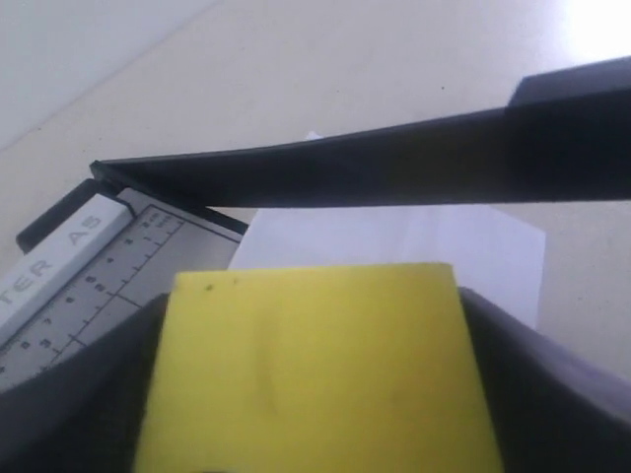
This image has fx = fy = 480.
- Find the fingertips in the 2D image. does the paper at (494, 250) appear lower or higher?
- Higher
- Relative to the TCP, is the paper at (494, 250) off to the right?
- Yes
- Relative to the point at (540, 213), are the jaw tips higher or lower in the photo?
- Lower
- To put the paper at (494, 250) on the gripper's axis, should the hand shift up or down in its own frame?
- Down
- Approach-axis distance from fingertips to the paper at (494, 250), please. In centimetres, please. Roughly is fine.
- 12 centimetres
